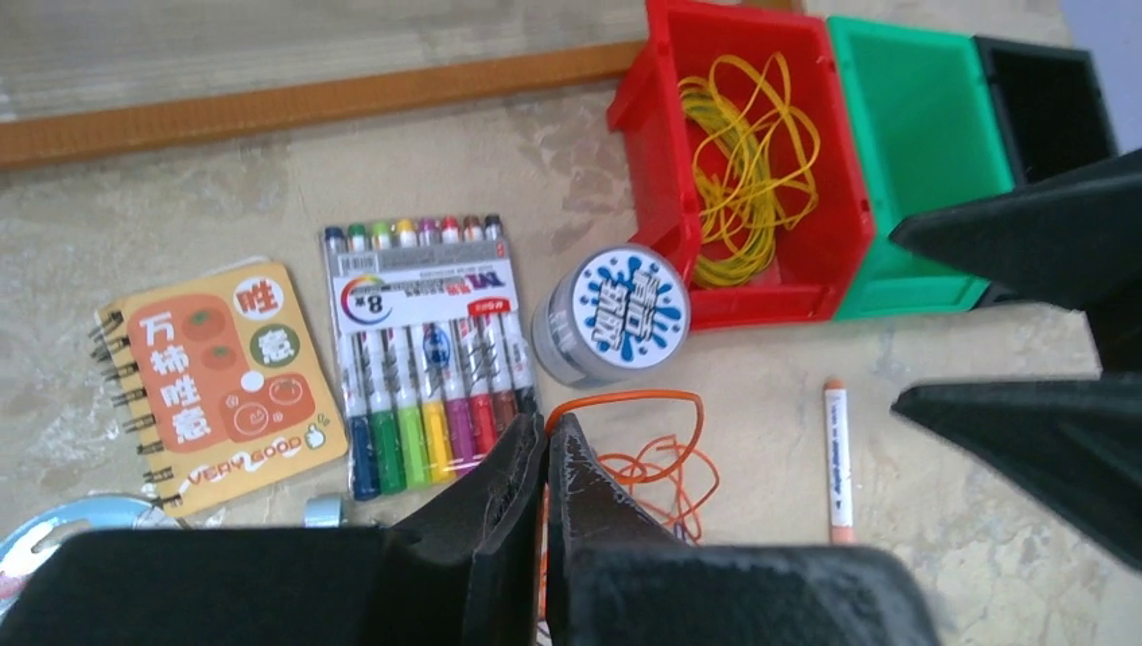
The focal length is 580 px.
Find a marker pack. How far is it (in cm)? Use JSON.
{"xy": [434, 353], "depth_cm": 29.9}
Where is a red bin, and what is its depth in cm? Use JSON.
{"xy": [795, 295], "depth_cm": 34.2}
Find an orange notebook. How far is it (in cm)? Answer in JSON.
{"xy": [204, 342], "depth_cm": 27.0}
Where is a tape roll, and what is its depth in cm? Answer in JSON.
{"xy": [326, 505], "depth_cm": 26.4}
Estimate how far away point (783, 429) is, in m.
0.370
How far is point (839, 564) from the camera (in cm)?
3.2
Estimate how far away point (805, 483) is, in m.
0.367
